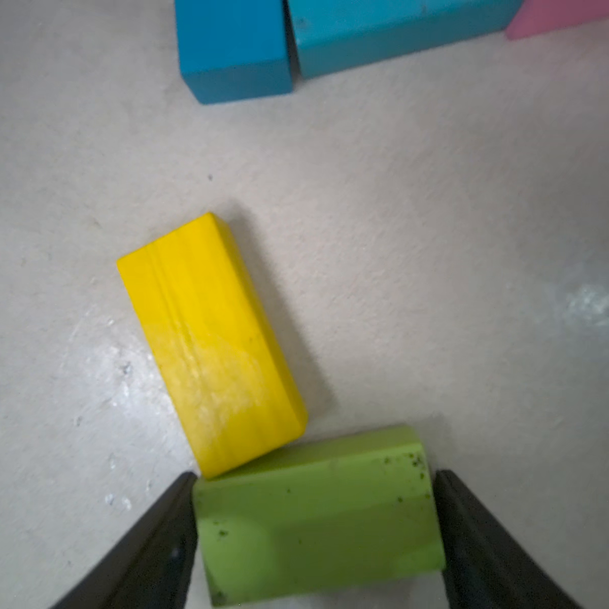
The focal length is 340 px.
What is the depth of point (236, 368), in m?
0.089
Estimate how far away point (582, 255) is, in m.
0.098
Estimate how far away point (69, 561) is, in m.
0.105
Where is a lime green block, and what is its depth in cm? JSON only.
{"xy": [320, 516], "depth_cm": 8.4}
